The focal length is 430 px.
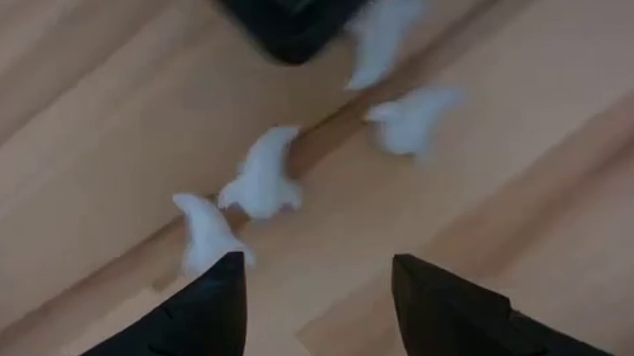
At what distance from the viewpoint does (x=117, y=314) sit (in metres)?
0.147

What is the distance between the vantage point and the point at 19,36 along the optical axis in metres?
0.132

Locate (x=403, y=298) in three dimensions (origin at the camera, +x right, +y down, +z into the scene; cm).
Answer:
(2.0, 2.8, 10.0)

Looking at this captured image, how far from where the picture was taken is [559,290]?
0.156 metres

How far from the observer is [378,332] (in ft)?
0.506

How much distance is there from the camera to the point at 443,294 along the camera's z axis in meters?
0.081

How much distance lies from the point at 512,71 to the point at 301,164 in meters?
0.075

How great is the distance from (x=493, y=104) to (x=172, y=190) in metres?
0.111

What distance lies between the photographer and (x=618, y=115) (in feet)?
0.487

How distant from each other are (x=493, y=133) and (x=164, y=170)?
11.1 centimetres

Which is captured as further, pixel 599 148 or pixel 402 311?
pixel 599 148

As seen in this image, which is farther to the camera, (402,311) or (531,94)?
(531,94)

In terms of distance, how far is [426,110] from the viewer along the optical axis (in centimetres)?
13.6

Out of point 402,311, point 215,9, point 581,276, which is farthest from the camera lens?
point 581,276

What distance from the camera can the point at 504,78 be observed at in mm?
144

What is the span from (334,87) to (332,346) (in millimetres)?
92

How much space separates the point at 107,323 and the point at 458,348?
12.6 centimetres

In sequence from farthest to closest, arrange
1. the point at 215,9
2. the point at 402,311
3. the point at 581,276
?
the point at 581,276 > the point at 215,9 > the point at 402,311

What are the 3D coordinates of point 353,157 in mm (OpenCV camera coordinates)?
(12, -7, 145)

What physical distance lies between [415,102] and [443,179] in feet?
0.096

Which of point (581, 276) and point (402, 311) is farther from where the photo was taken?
point (581, 276)

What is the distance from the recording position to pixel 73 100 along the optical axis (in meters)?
0.136

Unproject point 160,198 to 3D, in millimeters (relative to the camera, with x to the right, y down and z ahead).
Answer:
(-54, 7, 142)
